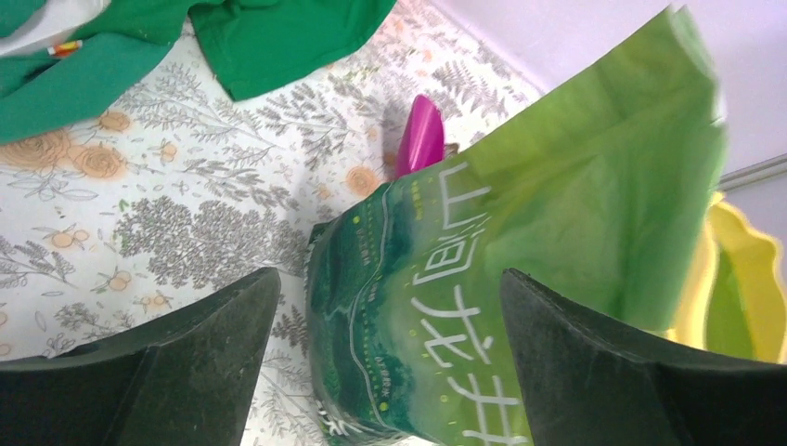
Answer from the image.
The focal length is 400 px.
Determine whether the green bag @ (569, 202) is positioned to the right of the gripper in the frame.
yes
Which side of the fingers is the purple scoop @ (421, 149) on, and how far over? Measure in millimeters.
32 right
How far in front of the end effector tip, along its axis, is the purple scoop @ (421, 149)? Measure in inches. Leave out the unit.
11.0
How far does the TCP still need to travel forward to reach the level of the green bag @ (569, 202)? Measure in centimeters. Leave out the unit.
4.2
